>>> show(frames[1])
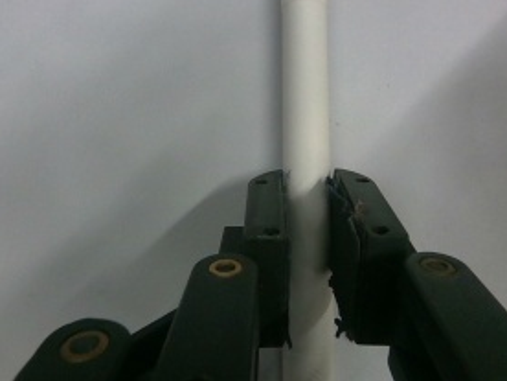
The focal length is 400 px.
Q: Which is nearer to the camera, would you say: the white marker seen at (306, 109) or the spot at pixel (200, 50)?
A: white marker seen at (306, 109)
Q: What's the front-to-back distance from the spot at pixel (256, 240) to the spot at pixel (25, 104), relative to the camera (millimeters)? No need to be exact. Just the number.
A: 42
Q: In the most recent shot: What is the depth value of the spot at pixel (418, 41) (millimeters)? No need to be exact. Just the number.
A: 116
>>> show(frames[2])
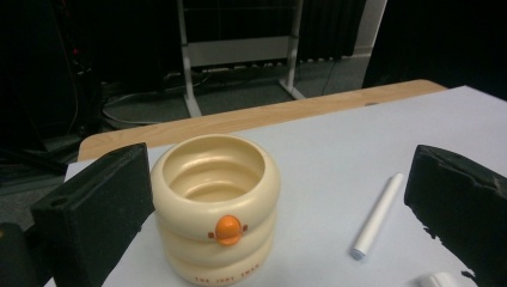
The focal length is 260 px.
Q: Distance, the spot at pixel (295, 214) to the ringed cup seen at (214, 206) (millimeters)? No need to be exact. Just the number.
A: 142
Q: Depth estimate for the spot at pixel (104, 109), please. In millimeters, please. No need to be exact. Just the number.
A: 1681
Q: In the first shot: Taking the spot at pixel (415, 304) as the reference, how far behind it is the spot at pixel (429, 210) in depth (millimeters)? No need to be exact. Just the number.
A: 45
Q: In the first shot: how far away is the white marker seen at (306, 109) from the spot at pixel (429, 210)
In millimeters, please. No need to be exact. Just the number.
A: 47
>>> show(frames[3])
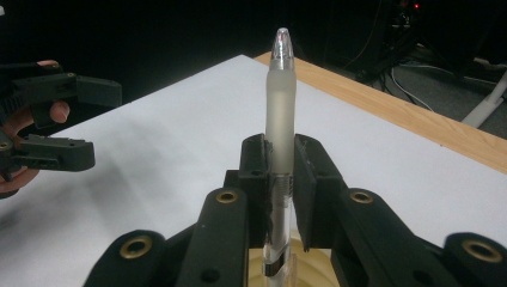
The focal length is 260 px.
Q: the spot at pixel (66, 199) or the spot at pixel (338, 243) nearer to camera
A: spot at pixel (338, 243)
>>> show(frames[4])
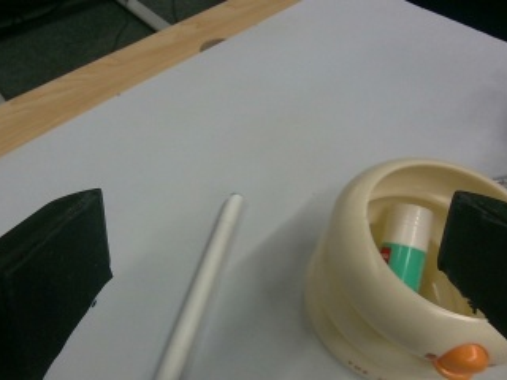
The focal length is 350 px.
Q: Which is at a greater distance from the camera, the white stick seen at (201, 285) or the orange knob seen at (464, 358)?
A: white stick
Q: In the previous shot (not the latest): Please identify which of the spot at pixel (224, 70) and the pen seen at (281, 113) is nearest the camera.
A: pen seen at (281, 113)
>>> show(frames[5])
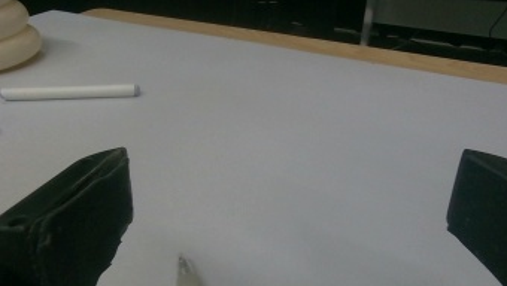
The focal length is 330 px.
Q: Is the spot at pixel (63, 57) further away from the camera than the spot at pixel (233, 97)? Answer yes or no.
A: Yes
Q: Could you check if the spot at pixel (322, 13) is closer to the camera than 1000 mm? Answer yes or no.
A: No
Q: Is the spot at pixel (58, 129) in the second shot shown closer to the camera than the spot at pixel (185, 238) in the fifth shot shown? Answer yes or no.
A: No
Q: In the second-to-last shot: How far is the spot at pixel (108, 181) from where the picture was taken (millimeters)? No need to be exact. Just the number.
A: 281
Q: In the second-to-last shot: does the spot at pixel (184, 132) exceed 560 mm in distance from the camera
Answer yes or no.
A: No
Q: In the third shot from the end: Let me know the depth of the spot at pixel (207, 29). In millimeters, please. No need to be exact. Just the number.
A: 774
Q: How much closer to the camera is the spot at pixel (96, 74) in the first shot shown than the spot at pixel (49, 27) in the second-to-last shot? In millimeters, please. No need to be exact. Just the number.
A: 1380
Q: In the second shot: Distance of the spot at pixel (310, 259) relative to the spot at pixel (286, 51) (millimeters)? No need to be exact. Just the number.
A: 1817
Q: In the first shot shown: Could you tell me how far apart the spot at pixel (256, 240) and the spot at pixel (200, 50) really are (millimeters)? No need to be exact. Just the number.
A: 67
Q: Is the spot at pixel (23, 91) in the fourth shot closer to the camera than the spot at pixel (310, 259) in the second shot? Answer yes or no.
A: No
